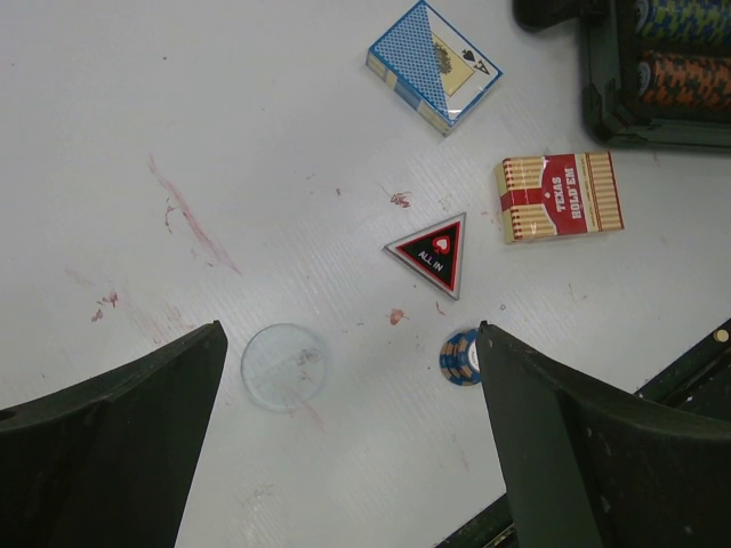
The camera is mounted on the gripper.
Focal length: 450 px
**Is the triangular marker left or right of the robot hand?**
right

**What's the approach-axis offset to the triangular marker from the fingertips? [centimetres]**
15.7 centimeters

